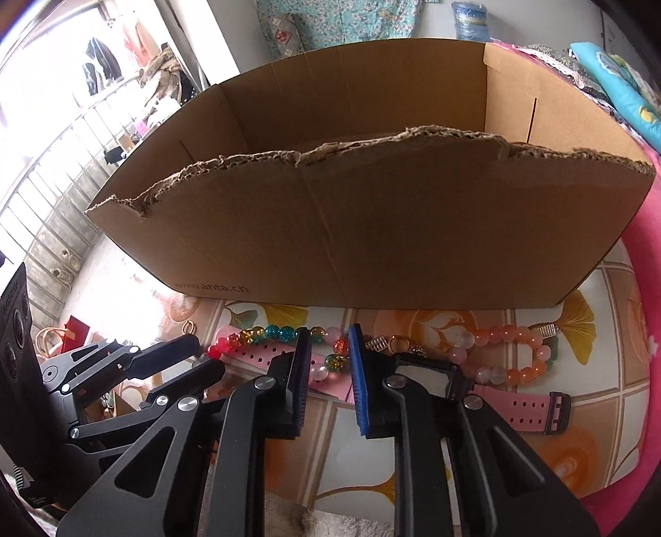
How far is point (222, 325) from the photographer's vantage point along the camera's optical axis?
174 mm

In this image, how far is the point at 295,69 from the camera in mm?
205

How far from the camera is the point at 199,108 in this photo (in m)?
0.193

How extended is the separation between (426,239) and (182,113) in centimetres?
23.5

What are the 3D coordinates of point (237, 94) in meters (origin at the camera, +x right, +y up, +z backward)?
(-0.107, 0.211, -0.232)

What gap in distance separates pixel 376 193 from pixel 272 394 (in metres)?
0.074

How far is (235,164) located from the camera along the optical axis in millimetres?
71

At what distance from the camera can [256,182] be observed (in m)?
0.077

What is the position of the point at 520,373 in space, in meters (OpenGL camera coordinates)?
(0.108, -0.056, -0.103)

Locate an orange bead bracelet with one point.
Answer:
(508, 335)

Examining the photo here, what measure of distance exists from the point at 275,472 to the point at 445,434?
10.2 cm

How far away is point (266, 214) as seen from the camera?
9.1 centimetres

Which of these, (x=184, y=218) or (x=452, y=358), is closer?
(x=184, y=218)

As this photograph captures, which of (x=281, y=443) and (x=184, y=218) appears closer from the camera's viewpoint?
(x=184, y=218)

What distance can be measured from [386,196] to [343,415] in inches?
4.43

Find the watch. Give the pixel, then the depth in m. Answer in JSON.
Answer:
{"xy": [422, 372], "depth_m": 0.111}

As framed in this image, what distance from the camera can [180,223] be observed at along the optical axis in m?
0.103

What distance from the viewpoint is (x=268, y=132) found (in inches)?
10.95
